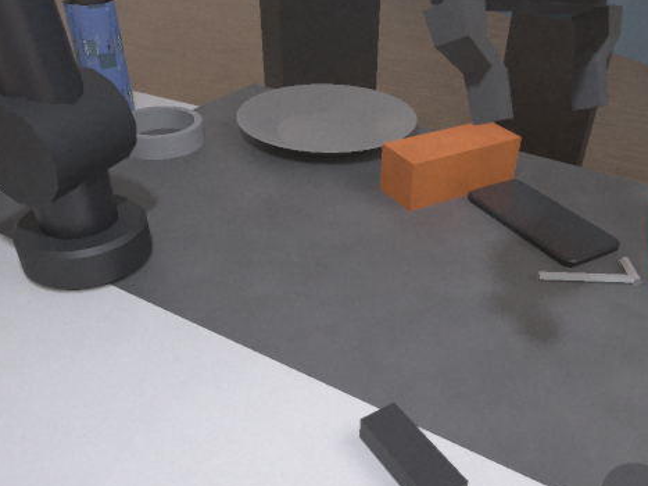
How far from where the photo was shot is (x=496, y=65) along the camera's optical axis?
27.3cm

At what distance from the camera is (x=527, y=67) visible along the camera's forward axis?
1.790 meters

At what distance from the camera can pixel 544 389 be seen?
392mm

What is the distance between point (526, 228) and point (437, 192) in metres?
0.094

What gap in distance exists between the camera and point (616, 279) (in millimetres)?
485

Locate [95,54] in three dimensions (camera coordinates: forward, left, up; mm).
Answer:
(724, 251, 206)

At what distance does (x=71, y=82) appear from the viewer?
44.1 cm

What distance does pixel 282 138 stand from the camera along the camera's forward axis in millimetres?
720

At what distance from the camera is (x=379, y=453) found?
1.128 ft

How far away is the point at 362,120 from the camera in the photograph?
2.518ft

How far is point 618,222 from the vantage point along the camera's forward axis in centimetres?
57.1

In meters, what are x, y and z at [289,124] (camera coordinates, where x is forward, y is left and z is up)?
(0.754, 0.039, 0.140)

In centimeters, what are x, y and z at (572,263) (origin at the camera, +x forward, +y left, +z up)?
(50.4, -20.9, -1.7)
